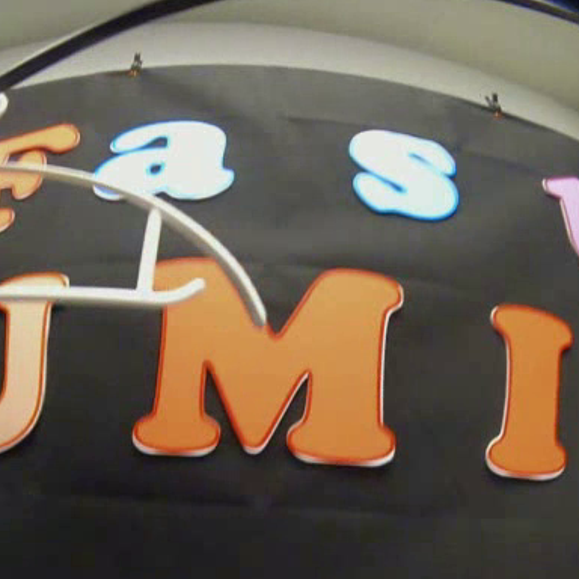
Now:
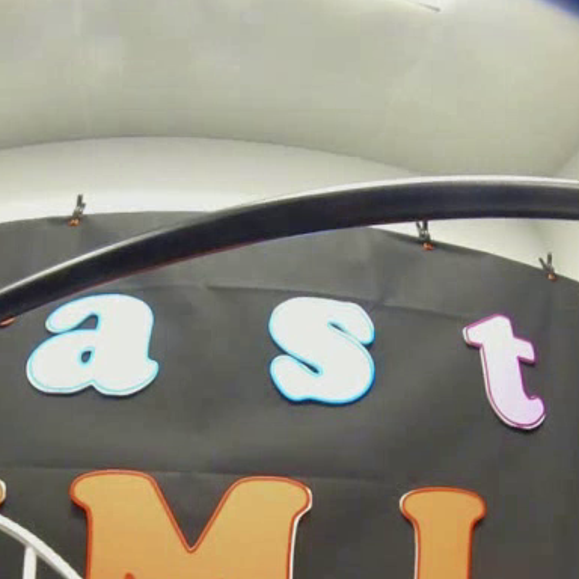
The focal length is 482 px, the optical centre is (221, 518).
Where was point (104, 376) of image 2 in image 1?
[176, 183]
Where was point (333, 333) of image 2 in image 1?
[415, 162]
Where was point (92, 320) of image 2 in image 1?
[160, 141]
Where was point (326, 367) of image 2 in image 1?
[410, 187]
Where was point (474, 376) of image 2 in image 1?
[555, 221]
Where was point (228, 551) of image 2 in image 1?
[315, 340]
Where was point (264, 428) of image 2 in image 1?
[349, 231]
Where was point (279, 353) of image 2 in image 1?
[361, 171]
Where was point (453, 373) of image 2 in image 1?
[534, 214]
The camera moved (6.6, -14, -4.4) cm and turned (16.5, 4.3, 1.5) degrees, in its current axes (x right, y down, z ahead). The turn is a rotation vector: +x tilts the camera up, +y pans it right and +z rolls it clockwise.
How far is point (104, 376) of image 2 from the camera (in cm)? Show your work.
In image 1: (176, 183)
Lens distortion: too large to triangulate
Estimated depth ~ 78.5 cm
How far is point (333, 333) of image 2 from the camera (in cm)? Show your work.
In image 1: (415, 162)
Lens distortion: too large to triangulate
Estimated depth ~ 81.8 cm
